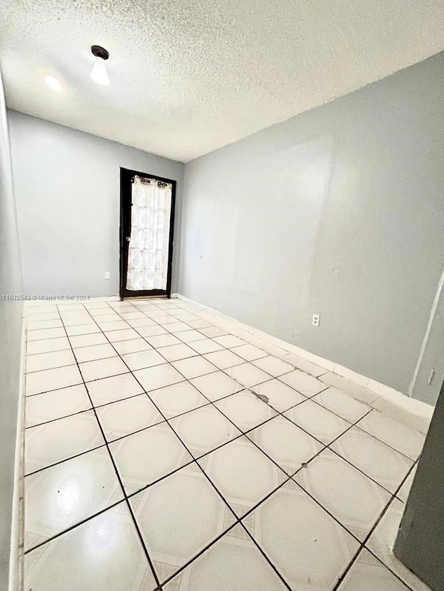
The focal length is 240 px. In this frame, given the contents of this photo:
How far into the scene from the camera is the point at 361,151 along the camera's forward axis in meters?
1.96

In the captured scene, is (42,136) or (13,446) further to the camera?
(42,136)

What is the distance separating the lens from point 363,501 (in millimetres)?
1032

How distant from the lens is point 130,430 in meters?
1.32

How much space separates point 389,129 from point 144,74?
2104 millimetres

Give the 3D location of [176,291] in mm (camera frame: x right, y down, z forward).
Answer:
(-904, -80, 4706)

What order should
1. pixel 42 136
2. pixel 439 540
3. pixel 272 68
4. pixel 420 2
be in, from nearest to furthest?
pixel 439 540
pixel 420 2
pixel 272 68
pixel 42 136

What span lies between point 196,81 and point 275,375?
2.72m

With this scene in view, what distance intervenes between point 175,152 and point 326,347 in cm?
370

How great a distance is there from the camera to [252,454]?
1228mm

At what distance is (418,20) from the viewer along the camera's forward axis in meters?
1.38

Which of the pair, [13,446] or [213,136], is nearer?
[13,446]

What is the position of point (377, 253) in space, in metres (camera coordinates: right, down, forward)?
(1.25, -0.33, 1.88)

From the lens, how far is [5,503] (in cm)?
70

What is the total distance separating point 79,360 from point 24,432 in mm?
807

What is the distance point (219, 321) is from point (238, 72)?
2.70 metres

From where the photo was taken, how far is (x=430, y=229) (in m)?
1.61

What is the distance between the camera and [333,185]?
2171mm

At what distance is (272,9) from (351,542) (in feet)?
8.91

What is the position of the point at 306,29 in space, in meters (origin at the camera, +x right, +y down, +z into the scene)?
(0.55, -1.72, 1.54)

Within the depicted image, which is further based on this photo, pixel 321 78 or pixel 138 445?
pixel 321 78

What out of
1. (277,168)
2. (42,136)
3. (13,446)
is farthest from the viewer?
(42,136)

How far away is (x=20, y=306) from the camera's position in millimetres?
2549
